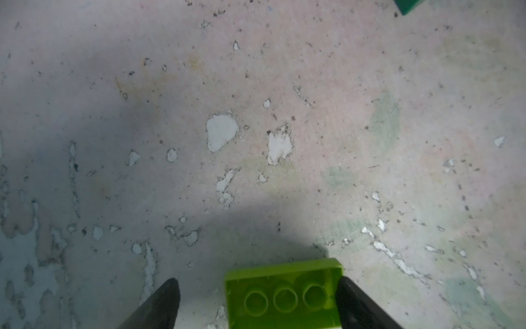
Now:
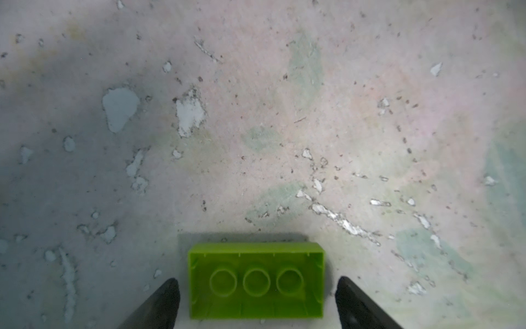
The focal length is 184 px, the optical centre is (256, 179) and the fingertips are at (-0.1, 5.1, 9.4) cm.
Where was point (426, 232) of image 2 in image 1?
[473, 283]
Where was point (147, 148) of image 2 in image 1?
[237, 169]
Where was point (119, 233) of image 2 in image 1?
[200, 238]
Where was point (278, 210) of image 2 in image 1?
[343, 241]
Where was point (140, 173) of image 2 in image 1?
[227, 190]
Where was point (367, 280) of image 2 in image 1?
[414, 317]
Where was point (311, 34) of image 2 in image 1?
[394, 95]
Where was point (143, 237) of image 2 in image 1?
[221, 245]
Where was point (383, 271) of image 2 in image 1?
[429, 311]
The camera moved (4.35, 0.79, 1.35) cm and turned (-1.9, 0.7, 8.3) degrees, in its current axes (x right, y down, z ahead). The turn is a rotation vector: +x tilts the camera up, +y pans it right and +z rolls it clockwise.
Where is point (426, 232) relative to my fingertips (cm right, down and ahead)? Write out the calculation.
Same point in image 1: (473, 283)
Lens distortion: small
Corrected for the turn = (473, 283) rotated by (1.9, -0.7, -8.3) degrees = (476, 243)
Disparity in x = 476 − 426 = 50 px
Pixels from centre = 476 − 256 = 220 px
Depth = (focal length × move right − pixels from centre × move ahead) / disparity = (184 × 4.35 − 220 × 1.35) / 50 = (800.4 − 297) / 50 = 503.4 / 50 = 10.1 cm
Right of the camera ≈ 9.4 cm
Down from the camera ≈ 2.7 cm
From the fingertips = (right, down, depth) − fingertips = (9.4, 2.7, 10.1) − (-0.1, 5.1, 9.4) = (9.5, -2.4, 0.7) cm
Between the fingers? no
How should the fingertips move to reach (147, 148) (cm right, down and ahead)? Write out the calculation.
Same point in image 1: (237, 169)
Lens distortion: small
Corrected for the turn = (237, 169) rotated by (1.9, -0.7, -8.3) degrees = (233, 166)
Disparity in x = 233 − 147 = 86 px
Pixels from centre = 233 − 256 = -23 px
Depth = (focal length × move right − pixels from centre × move ahead) / disparity = (184 × 4.35 − (-23) × 1.35) / 86 = (800.4 − (-31.05)) / 86 = 831.45 / 86 = 9.7 cm
Right of the camera = (x − centre x) × depth / focal length = (147 − 256) × 9.7 / 184 = -5.7 cm
Down from the camera = (y − centre y) × depth / focal length = (148 − 179) × 9.7 / 184 = -1.6 cm
From the fingertips = (right, down, depth) − fingertips = (-5.7, -1.6, 9.7) − (-0.1, 5.1, 9.4) = (-5.6, -6.7, 0.3) cm
Between the fingers? no
